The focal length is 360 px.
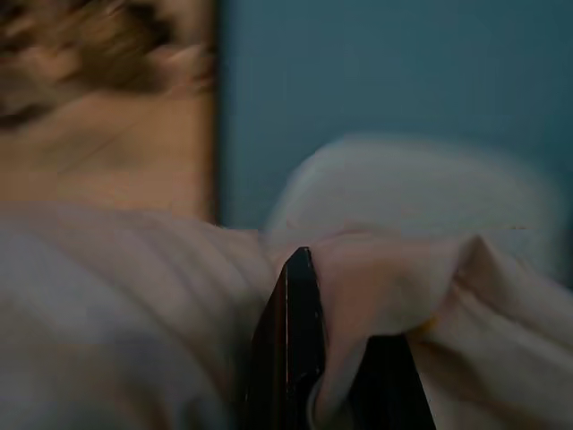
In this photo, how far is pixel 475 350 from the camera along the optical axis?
6.9 cm

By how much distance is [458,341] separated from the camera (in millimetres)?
70

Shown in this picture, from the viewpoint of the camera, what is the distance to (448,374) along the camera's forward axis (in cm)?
7.1

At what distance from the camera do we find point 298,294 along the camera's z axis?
0.243 ft

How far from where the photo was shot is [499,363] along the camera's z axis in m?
0.069

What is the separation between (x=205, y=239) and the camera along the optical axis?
10.6cm

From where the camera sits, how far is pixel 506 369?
69 mm

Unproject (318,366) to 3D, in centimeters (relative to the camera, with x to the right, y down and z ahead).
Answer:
(0.5, 2.7, 6.3)

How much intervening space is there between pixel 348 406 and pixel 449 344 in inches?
0.92

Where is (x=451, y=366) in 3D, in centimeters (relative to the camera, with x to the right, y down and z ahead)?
(3.2, 3.0, 7.1)

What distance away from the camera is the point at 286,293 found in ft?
0.244

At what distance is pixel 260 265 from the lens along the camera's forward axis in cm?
10.2

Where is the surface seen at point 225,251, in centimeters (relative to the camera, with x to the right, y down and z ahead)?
(-1.8, 1.1, 10.4)
